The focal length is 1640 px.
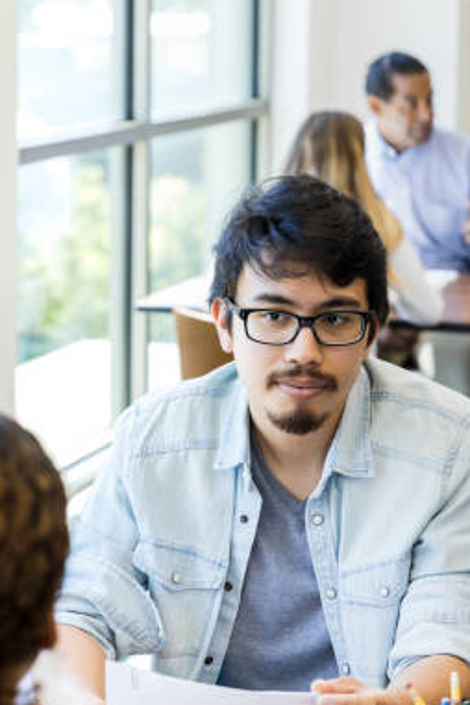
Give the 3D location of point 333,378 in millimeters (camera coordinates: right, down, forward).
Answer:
(112, 29, 1853)

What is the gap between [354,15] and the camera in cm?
616

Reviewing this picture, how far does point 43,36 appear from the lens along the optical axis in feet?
13.7

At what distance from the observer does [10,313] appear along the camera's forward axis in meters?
3.33

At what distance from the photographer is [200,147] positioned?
5483 mm

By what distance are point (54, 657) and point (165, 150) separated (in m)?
3.47

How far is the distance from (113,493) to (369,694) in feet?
1.68

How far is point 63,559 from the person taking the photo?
3.04 feet

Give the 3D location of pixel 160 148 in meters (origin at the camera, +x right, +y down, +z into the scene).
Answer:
(-0.23, -0.62, 5.04)

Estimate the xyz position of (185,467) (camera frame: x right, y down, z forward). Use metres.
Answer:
(-0.06, 0.13, 1.91)

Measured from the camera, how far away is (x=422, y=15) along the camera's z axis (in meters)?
6.13

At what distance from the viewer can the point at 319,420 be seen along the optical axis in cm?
185

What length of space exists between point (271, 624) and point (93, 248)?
2.82 meters

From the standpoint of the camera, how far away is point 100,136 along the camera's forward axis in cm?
447

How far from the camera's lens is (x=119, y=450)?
6.33 feet

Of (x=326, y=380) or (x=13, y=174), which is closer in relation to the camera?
(x=326, y=380)

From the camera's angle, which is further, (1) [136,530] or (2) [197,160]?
(2) [197,160]

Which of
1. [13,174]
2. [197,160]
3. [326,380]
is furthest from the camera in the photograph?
[197,160]

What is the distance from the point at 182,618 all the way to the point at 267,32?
426 cm

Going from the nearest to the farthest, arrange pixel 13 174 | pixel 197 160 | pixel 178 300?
pixel 13 174 → pixel 178 300 → pixel 197 160

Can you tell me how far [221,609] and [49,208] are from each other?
2.51m

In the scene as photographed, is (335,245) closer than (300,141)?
Yes

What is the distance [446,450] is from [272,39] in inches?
168
